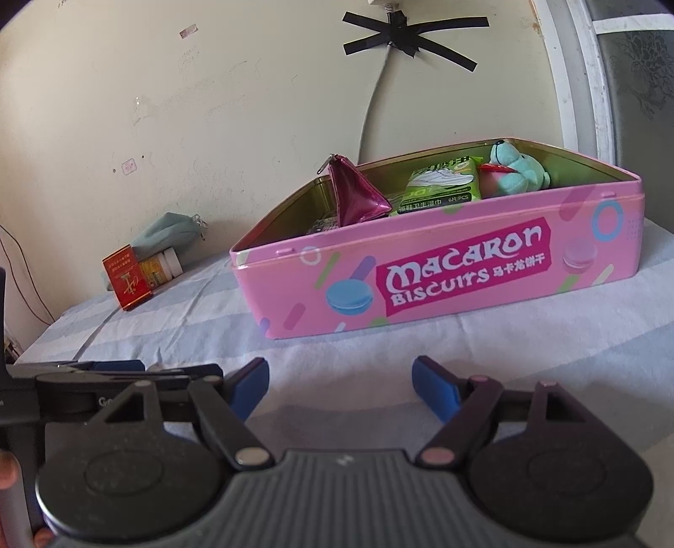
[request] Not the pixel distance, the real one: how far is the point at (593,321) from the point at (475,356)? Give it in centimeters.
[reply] Approx. 8.0cm
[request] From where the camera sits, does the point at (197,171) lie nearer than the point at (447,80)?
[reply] No
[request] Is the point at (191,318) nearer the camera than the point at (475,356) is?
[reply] No
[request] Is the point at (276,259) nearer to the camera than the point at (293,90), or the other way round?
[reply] The point at (276,259)
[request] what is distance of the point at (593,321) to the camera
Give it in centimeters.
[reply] Approx. 14.3cm
